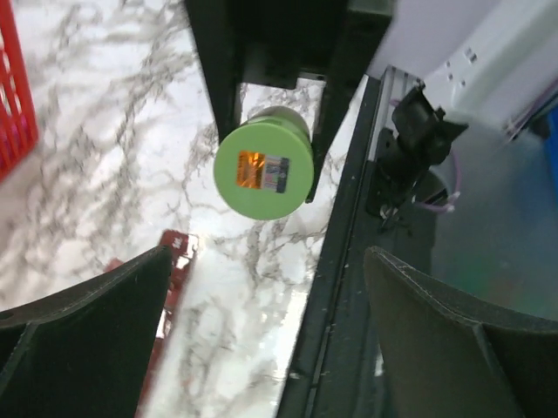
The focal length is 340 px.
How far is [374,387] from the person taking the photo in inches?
14.51

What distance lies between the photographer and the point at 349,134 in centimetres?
58.6

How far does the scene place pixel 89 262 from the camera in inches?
14.13

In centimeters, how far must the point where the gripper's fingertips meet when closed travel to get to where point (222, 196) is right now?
4.2

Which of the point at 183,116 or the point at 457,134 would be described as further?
the point at 183,116

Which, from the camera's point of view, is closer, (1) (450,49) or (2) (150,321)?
(2) (150,321)

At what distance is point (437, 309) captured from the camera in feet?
0.266

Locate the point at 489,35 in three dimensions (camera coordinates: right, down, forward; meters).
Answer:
(0.224, -0.192, 0.363)

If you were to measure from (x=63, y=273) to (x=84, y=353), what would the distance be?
313 mm

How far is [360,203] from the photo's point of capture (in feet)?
1.666

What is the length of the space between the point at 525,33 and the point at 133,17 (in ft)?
1.936

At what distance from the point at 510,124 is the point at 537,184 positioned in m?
0.141

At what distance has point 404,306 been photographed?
0.333 feet

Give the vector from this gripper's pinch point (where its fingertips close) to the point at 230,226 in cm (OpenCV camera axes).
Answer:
(-5.7, -0.2, 27.9)

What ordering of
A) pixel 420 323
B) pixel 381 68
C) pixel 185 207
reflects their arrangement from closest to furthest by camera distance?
pixel 420 323 < pixel 185 207 < pixel 381 68

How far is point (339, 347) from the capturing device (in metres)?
0.386

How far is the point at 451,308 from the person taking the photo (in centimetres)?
8.1

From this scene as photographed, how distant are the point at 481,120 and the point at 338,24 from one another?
0.680m

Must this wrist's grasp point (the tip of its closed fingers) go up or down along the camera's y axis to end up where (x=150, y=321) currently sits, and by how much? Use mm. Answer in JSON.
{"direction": "down", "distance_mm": 22}

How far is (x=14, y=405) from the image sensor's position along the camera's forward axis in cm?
6.7

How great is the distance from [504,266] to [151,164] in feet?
1.753

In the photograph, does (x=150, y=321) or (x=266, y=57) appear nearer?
(x=150, y=321)

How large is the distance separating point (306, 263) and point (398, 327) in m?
0.324

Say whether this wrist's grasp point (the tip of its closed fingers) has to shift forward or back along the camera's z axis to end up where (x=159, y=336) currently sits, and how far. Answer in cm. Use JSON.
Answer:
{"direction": "forward", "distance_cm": 17.9}

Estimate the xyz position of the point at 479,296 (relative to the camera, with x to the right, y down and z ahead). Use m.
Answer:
(0.277, 0.117, 0.472)

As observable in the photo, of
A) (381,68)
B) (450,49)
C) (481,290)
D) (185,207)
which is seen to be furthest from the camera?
(381,68)

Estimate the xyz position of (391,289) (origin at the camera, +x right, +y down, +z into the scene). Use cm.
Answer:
(3.7, 2.5, 11.3)
